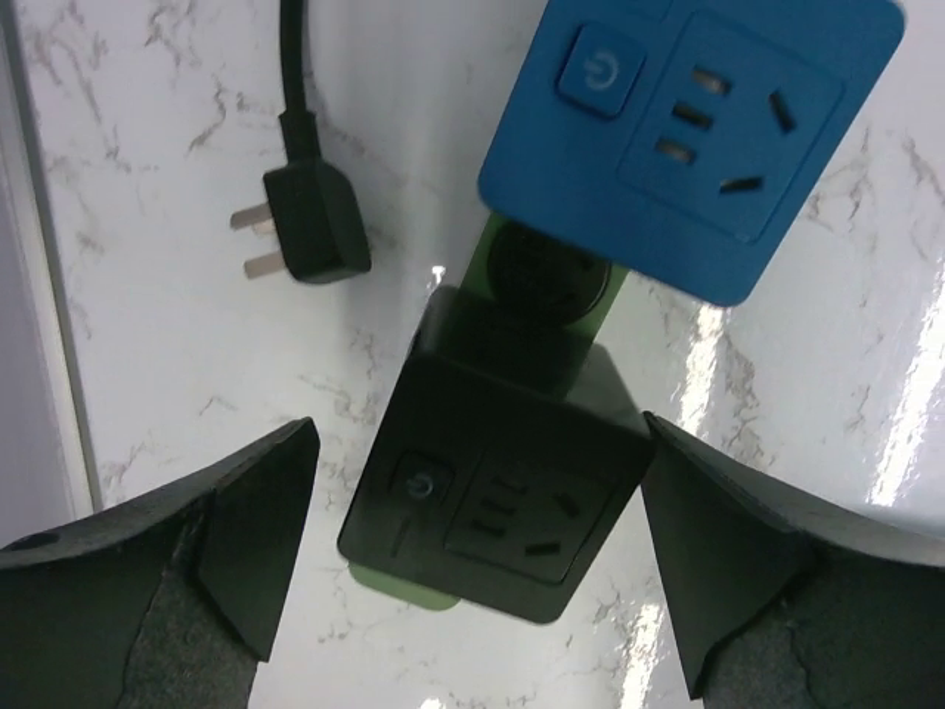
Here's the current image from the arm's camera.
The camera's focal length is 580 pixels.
If the camera turned away from the blue square socket block @ <671, 129> by mistake, from which edge of the view would the blue square socket block @ <671, 129> leave, left or right? Right.
If the robot grabbed the blue square socket block @ <671, 129> when it meant to grab the black plug block @ <510, 458>, did it err to the right or left? Right.
Using top-left origin pixel coordinates, which of the black plug block @ <510, 458> or the blue square socket block @ <671, 129> has the maximum vertical coordinate? The black plug block.
